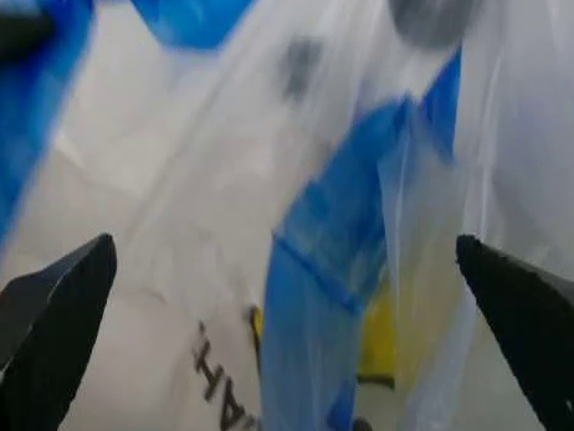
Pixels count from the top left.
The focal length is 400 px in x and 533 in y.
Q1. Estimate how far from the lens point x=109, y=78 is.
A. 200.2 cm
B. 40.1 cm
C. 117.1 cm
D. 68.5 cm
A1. B

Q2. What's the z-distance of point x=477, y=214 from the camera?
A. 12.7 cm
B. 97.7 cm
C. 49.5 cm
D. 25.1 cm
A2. D

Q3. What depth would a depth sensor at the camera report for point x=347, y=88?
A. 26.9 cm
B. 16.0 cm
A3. A

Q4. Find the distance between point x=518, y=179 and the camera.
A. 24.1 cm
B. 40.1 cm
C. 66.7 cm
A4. A

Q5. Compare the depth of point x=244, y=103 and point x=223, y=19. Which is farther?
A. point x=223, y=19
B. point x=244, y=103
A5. B

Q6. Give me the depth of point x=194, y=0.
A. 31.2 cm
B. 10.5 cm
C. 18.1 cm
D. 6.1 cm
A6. C

